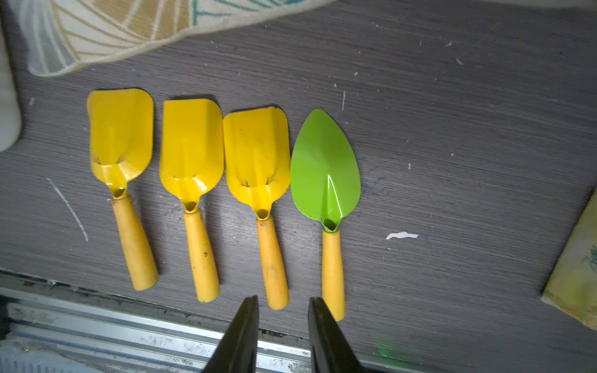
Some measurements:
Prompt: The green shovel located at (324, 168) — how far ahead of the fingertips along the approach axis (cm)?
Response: Roughly 12.9 cm.

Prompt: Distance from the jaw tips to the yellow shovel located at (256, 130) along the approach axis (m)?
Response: Still 0.140 m.

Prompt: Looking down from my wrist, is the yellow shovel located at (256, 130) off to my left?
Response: Yes.

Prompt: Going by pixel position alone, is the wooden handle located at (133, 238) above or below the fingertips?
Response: In the picture, the wooden handle located at (133, 238) is above the fingertips.

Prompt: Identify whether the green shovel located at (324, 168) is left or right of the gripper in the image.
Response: Right, I think.

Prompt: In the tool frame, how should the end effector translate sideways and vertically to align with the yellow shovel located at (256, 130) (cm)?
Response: The gripper should go 3.4 cm left and 4.4 cm up.

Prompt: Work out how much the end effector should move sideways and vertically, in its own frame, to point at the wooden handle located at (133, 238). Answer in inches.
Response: Go 6.5 in left and 2.1 in down.

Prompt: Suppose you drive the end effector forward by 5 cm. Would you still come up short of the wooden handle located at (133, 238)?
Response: Yes.

